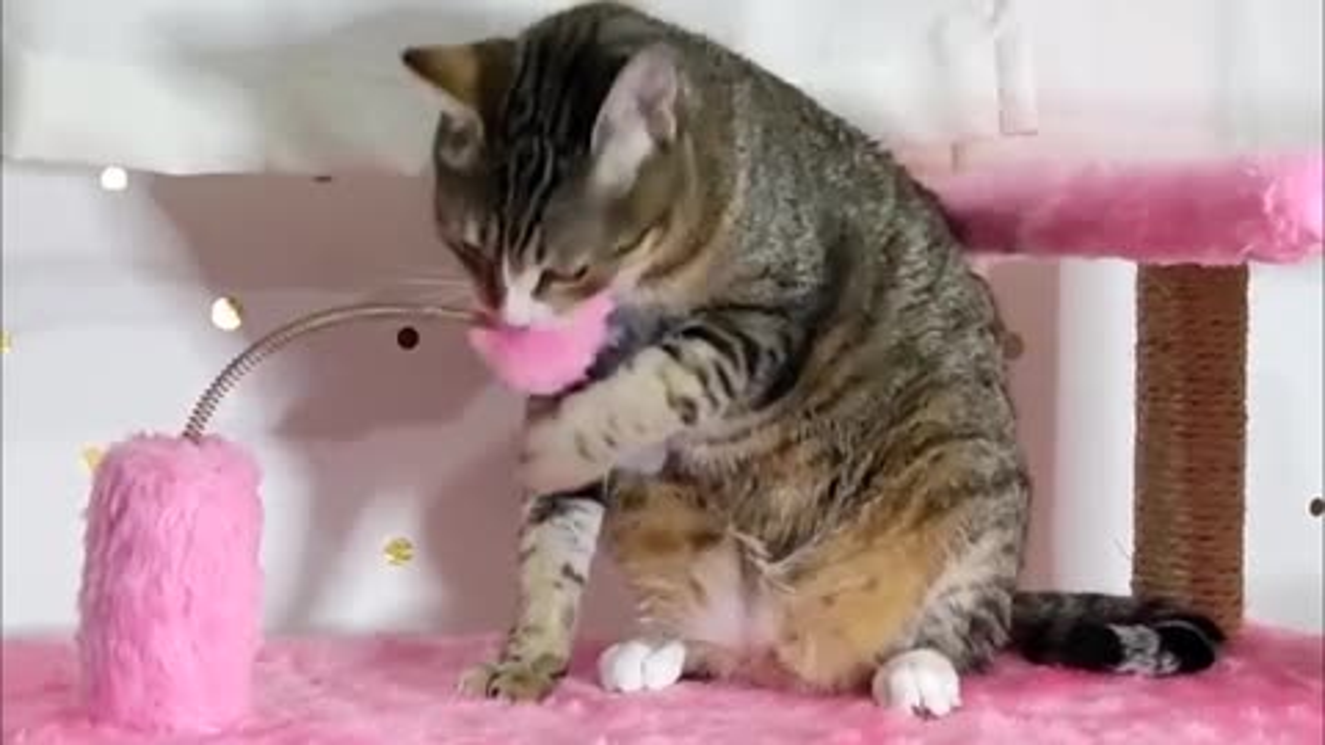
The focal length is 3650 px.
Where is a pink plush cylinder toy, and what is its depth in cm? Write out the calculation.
Position in the image: (172, 586)
Edges: (164, 729), (180, 440)
Size in the image = √((180 - 164)² + (729 - 440)²) = 289 px
True size ≈ 14.0 cm
Depth = focal length × true size / size in the image = 3650 × 14.0 / 289 = 176.8 cm
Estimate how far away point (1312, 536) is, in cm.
231.8
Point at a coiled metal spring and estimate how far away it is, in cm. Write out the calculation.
Position in the image: (293, 335)
Edges: (189, 415), (462, 310)
Size in the image = √((462 - 189)² + (415 - 310)²) = 292 px
True size ≈ 14.9 cm
Depth = focal length × true size / size in the image = 3650 × 14.9 / 292 = 186.2 cm
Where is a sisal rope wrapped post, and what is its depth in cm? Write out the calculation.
Position in the image: (1191, 437)
Edges: (1191, 266), (1196, 608)
Size in the image = √((1196 - 1191)² + (608 - 266)²) = 342 px
True size ≈ 19.4 cm
Depth = focal length × true size / size in the image = 3650 × 19.4 / 342 = 207.0 cm
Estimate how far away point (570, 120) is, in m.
1.814
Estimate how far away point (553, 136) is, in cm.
181.4
